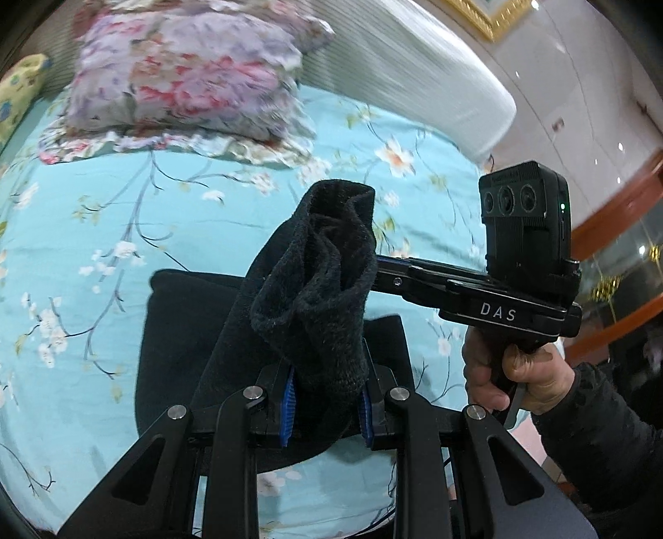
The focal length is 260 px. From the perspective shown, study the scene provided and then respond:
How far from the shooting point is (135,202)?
8.95 inches

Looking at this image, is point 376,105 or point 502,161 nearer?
point 376,105

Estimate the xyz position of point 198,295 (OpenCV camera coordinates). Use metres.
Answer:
(-0.109, 0.014, 0.196)

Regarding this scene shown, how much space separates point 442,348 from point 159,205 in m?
0.406

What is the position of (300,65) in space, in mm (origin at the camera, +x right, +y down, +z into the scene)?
(-43, -343, 303)

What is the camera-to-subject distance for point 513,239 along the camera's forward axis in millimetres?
137

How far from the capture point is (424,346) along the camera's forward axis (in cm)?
31.0

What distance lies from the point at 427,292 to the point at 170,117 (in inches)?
14.79

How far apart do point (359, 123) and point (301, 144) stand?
15.4 cm

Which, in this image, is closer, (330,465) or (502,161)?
(330,465)

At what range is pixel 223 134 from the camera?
1.032 ft

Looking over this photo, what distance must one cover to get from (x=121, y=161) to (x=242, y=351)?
0.321 meters

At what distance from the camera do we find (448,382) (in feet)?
0.978

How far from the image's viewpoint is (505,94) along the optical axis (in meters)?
0.512

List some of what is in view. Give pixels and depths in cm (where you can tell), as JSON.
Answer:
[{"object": "pants", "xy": [175, 340], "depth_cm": 18.2}, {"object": "white padded headboard", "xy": [435, 74], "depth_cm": 43.3}, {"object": "floral pillow", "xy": [185, 78]}, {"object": "turquoise flowered bed sheet", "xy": [103, 231]}]

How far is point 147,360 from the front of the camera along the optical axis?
173 millimetres

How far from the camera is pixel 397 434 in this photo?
0.065m
